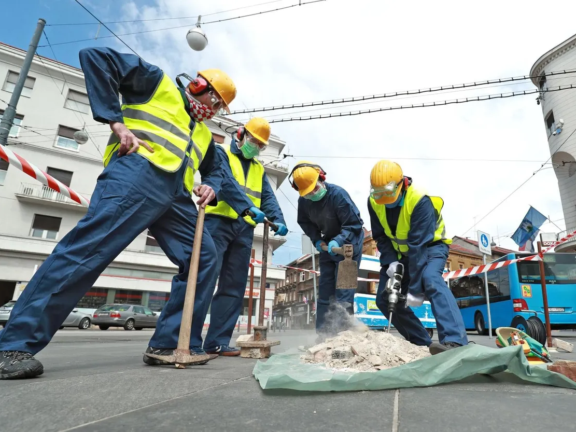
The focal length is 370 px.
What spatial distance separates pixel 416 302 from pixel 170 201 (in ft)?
6.99

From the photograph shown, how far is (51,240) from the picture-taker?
2118 centimetres

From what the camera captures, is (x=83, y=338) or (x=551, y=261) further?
(x=551, y=261)

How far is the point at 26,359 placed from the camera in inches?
68.2

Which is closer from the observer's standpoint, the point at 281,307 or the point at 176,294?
the point at 176,294

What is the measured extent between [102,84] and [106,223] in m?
0.81

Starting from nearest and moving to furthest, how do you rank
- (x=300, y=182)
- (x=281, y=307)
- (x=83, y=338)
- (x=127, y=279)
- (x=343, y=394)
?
(x=343, y=394) < (x=300, y=182) < (x=83, y=338) < (x=127, y=279) < (x=281, y=307)

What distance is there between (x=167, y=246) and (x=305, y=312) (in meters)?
43.7

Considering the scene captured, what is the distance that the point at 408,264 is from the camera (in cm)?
342

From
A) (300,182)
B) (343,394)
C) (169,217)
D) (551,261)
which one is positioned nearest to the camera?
(343,394)

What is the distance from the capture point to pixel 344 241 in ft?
12.6

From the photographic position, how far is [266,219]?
3.66m

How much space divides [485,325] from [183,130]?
1194cm

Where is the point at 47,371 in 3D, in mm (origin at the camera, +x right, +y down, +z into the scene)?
(-1234, 800, 1938)

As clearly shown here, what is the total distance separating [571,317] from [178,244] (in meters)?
11.3

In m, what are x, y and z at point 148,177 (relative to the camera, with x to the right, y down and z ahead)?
(-0.82, -0.22, 2.18)

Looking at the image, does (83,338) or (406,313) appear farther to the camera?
(83,338)

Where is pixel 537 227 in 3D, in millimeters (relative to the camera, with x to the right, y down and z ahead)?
(9821, 446, 13925)

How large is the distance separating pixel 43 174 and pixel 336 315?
401 centimetres

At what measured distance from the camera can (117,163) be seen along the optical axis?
7.03ft

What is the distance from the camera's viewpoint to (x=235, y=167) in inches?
143

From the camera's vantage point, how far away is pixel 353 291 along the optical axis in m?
3.95

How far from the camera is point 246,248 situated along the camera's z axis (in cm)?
354
